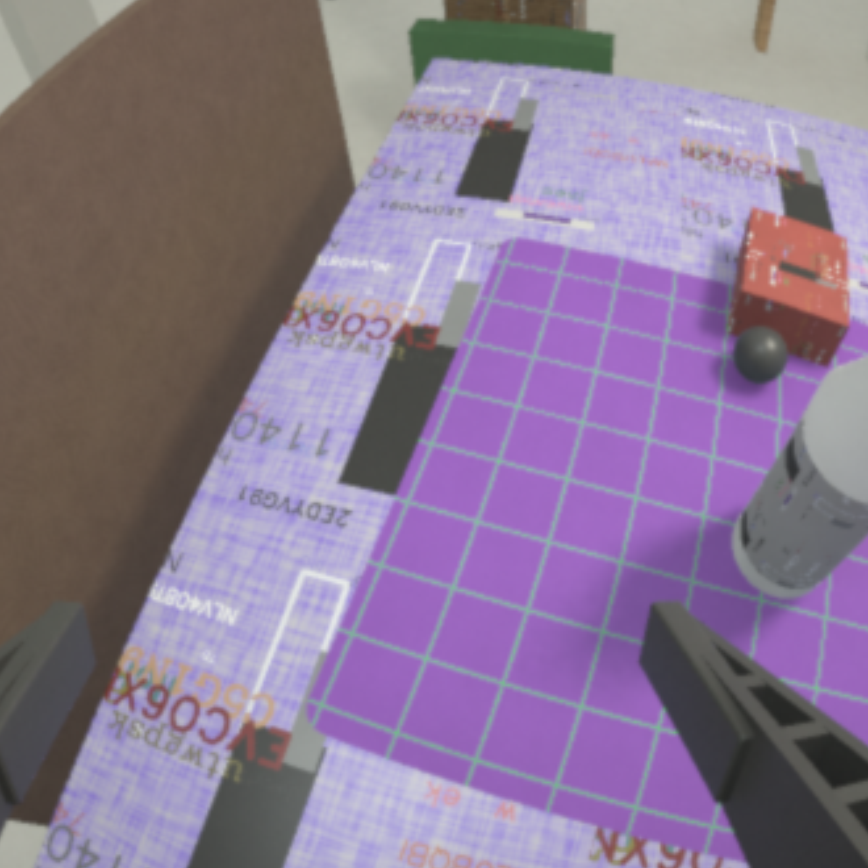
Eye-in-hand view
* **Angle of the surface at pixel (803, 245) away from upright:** 90°
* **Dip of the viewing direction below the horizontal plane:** 56°
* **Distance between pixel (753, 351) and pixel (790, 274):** 8 cm
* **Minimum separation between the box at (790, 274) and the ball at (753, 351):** 1 cm
